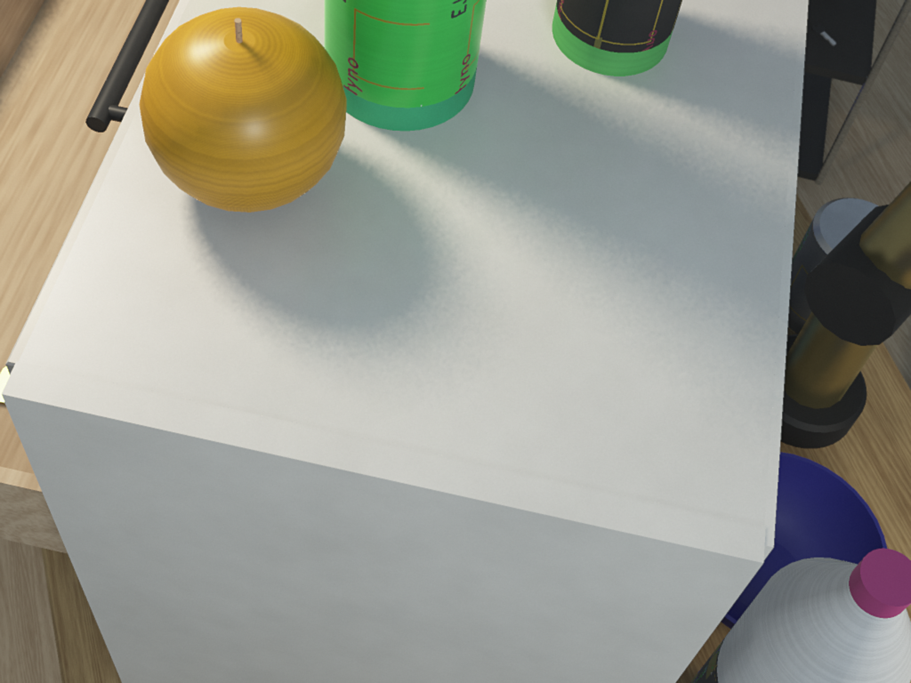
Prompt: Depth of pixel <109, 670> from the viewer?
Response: around 86 centimeters

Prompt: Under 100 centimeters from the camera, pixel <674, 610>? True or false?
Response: true

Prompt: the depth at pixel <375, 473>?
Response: around 47 centimeters

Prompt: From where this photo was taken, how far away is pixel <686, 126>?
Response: around 58 centimeters

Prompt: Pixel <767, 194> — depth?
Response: around 56 centimeters

